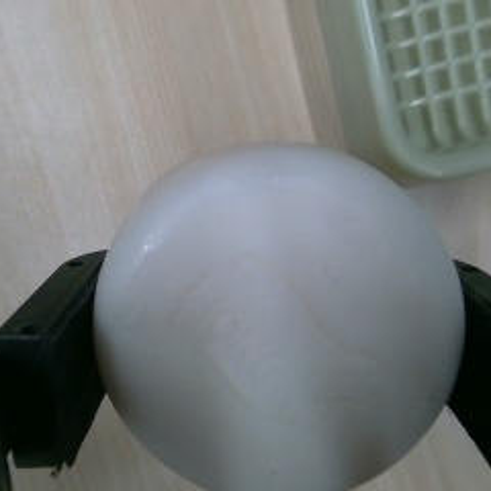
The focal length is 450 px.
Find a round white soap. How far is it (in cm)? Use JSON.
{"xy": [279, 311], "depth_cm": 6.5}
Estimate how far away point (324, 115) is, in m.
0.16
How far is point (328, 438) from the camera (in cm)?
6.8
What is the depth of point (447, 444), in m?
0.18
